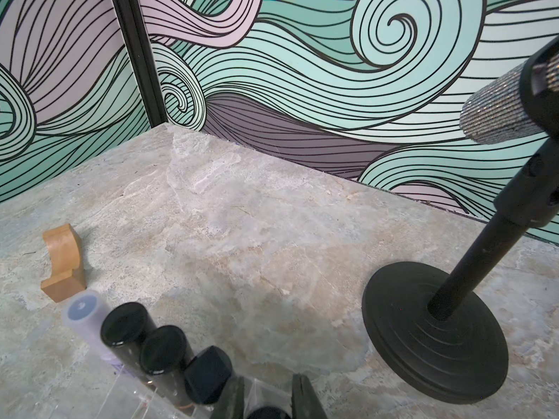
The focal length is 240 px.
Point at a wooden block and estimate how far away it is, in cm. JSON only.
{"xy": [66, 283], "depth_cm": 20.1}
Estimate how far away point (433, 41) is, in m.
0.268
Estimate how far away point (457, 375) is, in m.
0.171
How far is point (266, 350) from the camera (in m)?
0.188
